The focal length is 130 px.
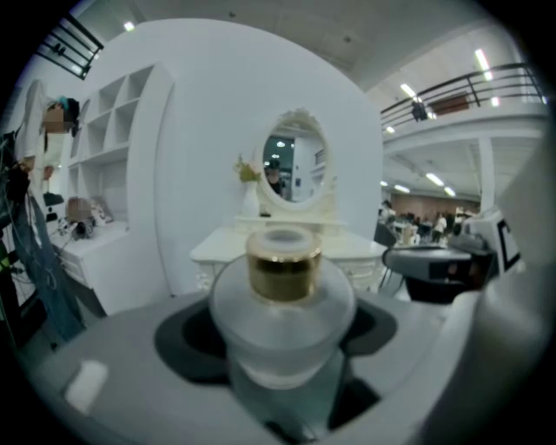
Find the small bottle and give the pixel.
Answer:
(282, 300)

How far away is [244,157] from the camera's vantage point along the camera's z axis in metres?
0.788

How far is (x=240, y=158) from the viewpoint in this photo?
1.979 ft

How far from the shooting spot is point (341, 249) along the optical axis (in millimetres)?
588

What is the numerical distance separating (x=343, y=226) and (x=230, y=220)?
75.9cm

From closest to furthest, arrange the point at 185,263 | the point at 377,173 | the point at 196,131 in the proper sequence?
the point at 196,131
the point at 185,263
the point at 377,173

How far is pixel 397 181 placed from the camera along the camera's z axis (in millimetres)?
3483

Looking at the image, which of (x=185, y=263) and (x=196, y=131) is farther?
(x=185, y=263)

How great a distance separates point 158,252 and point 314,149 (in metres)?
1.409

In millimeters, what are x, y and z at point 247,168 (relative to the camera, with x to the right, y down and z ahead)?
(-164, -285, 645)

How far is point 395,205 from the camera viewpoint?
383.3 centimetres

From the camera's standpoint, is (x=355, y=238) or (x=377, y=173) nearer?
(x=355, y=238)

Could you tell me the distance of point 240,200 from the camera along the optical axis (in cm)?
84.1

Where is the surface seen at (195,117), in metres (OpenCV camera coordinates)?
(-0.564, -0.717, 0.663)

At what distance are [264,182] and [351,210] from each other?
74.4cm

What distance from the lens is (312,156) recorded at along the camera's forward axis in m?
0.875

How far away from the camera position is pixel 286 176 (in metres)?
0.873

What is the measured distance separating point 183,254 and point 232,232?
487 mm
